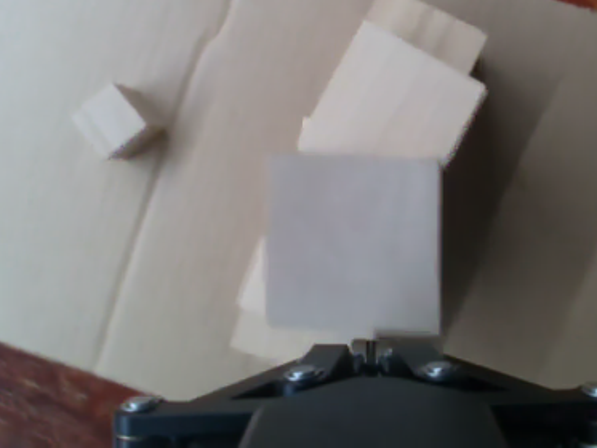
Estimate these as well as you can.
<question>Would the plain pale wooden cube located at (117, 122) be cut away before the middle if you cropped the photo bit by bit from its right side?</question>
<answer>No.</answer>
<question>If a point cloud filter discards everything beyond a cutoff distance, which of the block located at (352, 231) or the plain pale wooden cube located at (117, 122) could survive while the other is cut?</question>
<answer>The block.</answer>
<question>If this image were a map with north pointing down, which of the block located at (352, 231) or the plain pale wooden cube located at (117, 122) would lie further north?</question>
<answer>The block.</answer>
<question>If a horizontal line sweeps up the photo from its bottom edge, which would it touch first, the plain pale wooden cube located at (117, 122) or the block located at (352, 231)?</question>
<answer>The block.</answer>
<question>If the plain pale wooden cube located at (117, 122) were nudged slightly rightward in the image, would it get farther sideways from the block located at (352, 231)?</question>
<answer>No.</answer>
